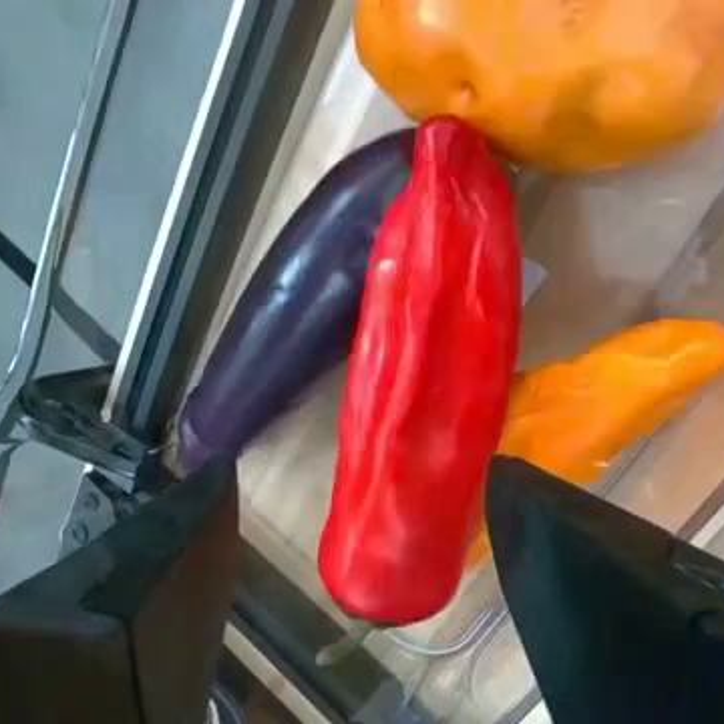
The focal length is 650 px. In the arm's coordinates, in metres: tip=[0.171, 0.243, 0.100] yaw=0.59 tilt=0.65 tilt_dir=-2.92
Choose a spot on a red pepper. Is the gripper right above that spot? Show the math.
Red pepper: pixel (427, 383)
Going straight down, the gripper lands at: (480, 425)
Gap right in the image ≈ -0.011 m
Gap up in the image ≈ 0.009 m
Image right, in the arm's axes = (cos(yaw), sin(yaw)) = (cos(0.59), sin(0.59)) = (0.831, 0.556)
Image up, in the arm's axes = (-sin(yaw), cos(yaw)) = (-0.556, 0.831)
Move = gap right · image right + gap up · image up = -0.011 · (0.831, 0.556) + 0.009 · (-0.556, 0.831) = (-0.014, 0.001) m
New position = tip + move = (0.171, 0.243) + (-0.014, 0.001) = (0.157, 0.244) m
Length of the move = √((-0.014)² + 0.001²) = 0.014 m
Lined up (within 0.02 m)? 0.014 < 0.02, so yes
